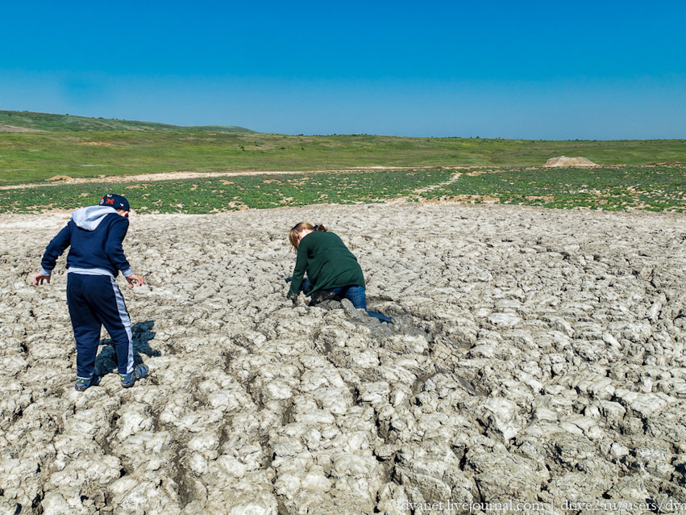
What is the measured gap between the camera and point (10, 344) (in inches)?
226

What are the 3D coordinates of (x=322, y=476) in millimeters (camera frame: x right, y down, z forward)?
(-172, 1776, 3787)

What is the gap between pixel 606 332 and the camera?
19.9ft

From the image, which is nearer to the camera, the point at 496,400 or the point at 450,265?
the point at 496,400

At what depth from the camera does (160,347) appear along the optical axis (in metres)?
5.83

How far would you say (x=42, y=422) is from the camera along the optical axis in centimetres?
430

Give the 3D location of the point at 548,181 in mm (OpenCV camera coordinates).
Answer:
(13878, -5153, 32078)

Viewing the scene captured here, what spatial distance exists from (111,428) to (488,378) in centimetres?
384

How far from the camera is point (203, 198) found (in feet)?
81.1

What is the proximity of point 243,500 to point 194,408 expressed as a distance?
1.34 metres

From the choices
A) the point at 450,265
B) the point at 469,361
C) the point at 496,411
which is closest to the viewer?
the point at 496,411

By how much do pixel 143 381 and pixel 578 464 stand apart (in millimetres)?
4277

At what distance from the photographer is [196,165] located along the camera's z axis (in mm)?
53569

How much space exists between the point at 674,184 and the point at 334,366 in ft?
95.0

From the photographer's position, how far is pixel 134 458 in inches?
156

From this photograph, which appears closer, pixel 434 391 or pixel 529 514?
pixel 529 514

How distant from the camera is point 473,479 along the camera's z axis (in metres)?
3.75

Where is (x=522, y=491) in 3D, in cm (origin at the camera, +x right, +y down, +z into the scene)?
(137, 179, 363)

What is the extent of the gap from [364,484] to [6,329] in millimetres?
5357

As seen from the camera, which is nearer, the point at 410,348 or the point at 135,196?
the point at 410,348

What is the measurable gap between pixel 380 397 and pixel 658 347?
351 cm

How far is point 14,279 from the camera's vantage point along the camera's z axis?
822 centimetres

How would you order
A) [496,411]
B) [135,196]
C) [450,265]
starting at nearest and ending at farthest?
[496,411] → [450,265] → [135,196]
